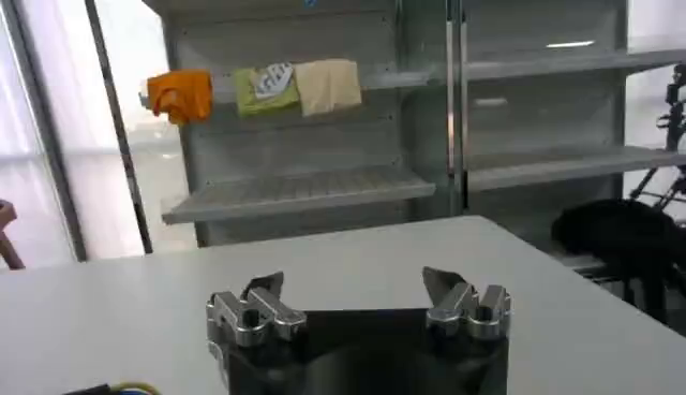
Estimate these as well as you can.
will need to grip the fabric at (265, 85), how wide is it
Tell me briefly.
For the fabric at (265, 85), the width is 0.18 meters.
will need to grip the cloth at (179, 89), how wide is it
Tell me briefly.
For the cloth at (179, 89), the width is 0.18 meters.
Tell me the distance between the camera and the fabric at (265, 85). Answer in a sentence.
Along the camera's viewing axis, the fabric at (265, 85) is 1.08 meters out.
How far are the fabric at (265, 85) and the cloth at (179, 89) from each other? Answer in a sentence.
The fabric at (265, 85) and the cloth at (179, 89) sit about 0.25 meters from each other.
